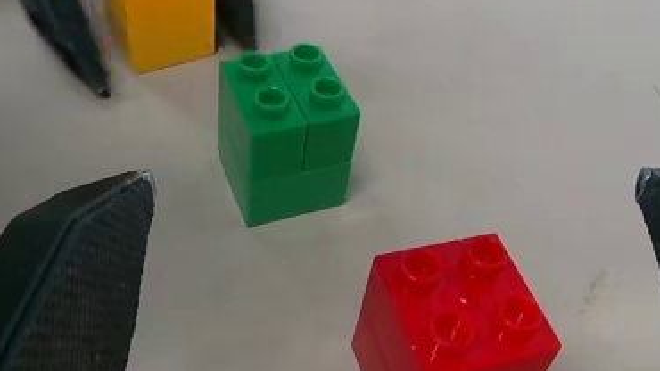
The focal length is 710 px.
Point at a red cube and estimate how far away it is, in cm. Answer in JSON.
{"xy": [455, 345], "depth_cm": 13.7}
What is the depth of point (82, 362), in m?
0.073
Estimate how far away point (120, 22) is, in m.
0.230
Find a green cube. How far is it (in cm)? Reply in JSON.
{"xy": [325, 102], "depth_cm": 18.1}
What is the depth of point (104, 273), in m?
0.081
